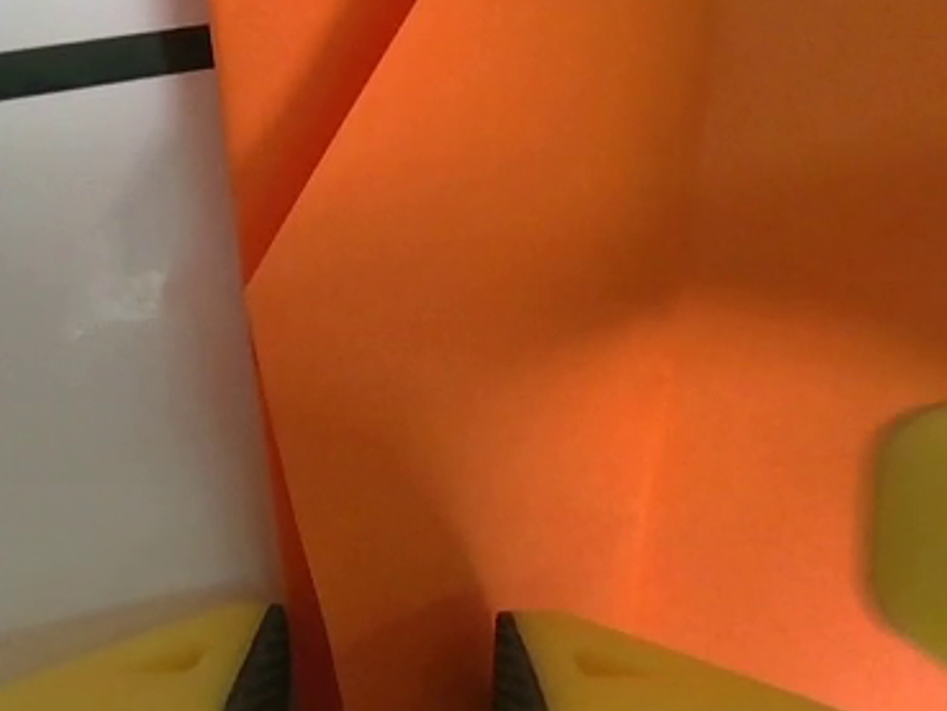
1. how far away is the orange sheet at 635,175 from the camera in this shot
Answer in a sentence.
The distance between the lens and the orange sheet at 635,175 is 11.2 centimeters.
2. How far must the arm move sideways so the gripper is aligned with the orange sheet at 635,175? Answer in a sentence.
Seen from the wrist camera, the orange sheet at 635,175 is offset from the fingertips by 2.7 centimeters to the right.
